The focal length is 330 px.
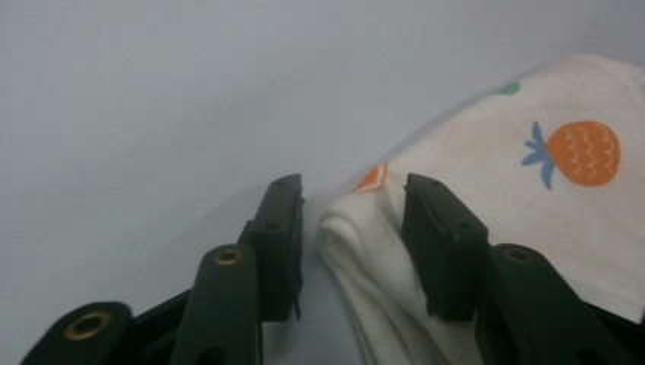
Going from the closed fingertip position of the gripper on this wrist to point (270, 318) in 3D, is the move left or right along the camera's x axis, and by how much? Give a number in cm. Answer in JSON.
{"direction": "left", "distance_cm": 2.2}

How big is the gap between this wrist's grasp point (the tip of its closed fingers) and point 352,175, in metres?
0.016

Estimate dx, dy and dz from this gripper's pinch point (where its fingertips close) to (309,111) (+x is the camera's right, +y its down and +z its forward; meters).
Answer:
(-0.015, -0.037, 0.026)

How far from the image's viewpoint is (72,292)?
9.7 cm

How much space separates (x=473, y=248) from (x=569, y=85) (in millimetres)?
100

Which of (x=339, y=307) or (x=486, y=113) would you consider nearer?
(x=339, y=307)

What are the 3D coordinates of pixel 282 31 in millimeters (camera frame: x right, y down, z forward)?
(-20, -76, 164)

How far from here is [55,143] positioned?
122mm

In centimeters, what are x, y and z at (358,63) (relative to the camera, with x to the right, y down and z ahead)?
(1.7, -5.7, 15.7)

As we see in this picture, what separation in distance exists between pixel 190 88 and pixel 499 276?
0.132 metres

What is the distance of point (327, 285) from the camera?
9.0cm

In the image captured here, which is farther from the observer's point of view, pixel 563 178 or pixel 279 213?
pixel 563 178

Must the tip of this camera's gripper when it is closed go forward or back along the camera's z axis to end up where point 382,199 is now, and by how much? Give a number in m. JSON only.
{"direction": "back", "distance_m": 0.019}

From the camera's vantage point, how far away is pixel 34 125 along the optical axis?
0.124 meters

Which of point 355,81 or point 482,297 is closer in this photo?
point 482,297

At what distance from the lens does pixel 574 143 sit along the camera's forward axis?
0.370 ft

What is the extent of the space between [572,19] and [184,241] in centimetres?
23.8

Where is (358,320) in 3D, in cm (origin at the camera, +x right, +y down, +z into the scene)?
(0.9, 3.5, 8.3)

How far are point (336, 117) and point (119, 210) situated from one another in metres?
0.088

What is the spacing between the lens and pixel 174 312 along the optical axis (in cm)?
6.5

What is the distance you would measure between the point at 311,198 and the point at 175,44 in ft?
0.348

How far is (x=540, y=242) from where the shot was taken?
94 mm

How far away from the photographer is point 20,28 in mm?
149

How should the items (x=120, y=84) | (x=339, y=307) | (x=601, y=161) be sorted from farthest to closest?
(x=120, y=84) → (x=601, y=161) → (x=339, y=307)

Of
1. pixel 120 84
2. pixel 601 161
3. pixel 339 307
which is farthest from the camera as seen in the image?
pixel 120 84

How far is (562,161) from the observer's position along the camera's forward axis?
4.22 inches

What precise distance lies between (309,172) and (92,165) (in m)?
0.079
